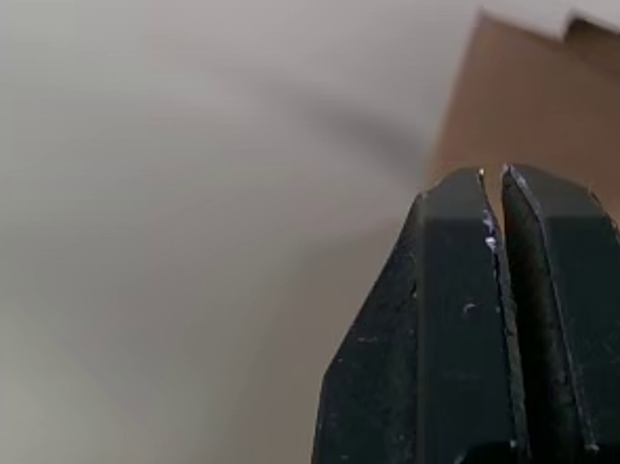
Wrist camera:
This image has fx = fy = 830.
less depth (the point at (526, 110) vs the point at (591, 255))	The point at (591, 255).
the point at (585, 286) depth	66 mm.
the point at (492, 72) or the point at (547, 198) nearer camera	The point at (547, 198).
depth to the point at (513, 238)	81 mm.
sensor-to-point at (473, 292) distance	68 mm.
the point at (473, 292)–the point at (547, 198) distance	16 mm.
